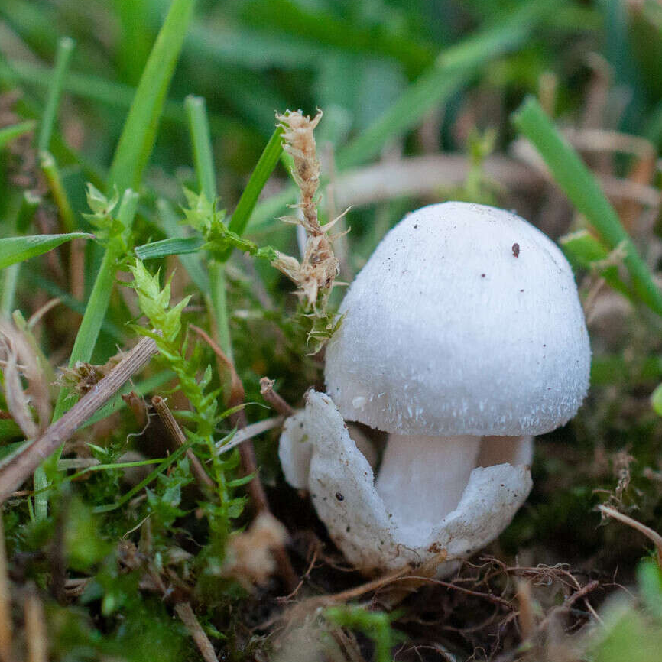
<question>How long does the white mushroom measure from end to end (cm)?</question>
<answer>Measured end to end, the white mushroom is approximately 3.9cm.</answer>
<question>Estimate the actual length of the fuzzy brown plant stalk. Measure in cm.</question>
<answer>End to end, the fuzzy brown plant stalk spans about 2.1cm.</answer>
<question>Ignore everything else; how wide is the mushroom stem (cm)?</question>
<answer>In reality, the mushroom stem is 1.1cm wide.</answer>
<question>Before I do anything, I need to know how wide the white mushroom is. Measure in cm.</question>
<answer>The span of the white mushroom from edge to edge is 2.4cm.</answer>
